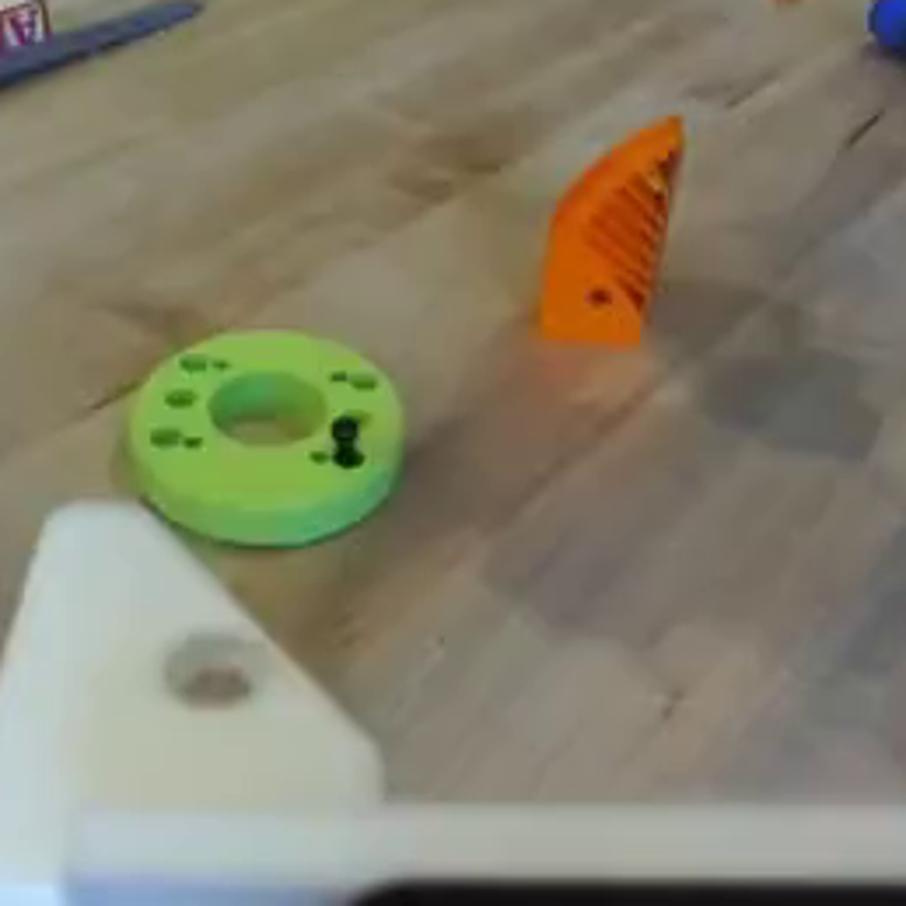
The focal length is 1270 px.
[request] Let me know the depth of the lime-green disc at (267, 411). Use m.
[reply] approx. 0.43 m
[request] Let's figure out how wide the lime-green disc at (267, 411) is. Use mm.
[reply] approx. 86 mm
